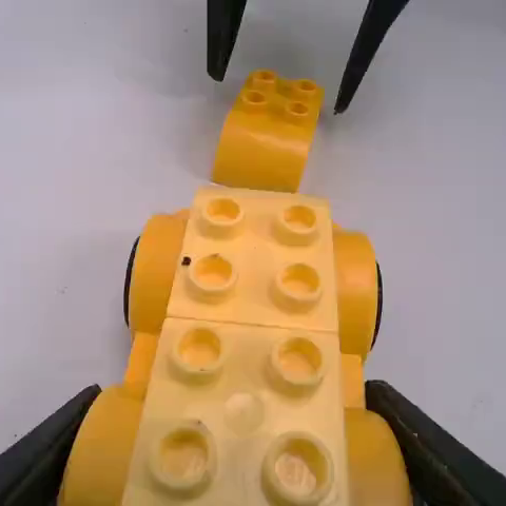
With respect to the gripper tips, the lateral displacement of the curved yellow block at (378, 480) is 2.2 centimetres right.
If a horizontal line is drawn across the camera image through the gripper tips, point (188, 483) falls below it.
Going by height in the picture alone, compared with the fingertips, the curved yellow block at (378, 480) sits lower.
